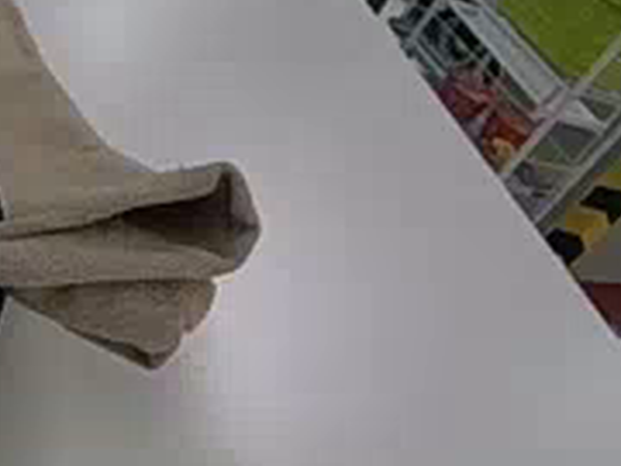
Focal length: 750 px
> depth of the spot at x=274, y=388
329mm.
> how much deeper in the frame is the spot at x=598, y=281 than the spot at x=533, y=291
2119mm.
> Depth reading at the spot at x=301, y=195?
455mm.
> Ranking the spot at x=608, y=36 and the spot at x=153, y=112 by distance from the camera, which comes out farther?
The spot at x=608, y=36.
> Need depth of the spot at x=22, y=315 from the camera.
286mm.
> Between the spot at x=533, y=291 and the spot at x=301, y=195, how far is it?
179mm.
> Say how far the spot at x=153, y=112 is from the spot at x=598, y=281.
2460mm.
